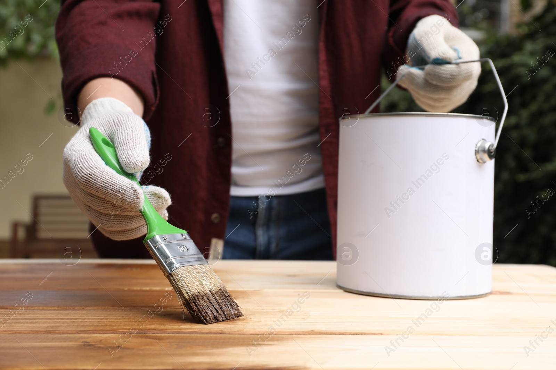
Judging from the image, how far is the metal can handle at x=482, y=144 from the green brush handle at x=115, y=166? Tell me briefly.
Around 15.1 inches.

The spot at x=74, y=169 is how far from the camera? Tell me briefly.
Roughly 30.5 inches from the viewpoint.

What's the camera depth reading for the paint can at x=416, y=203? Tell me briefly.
Depth: 31.1 inches.

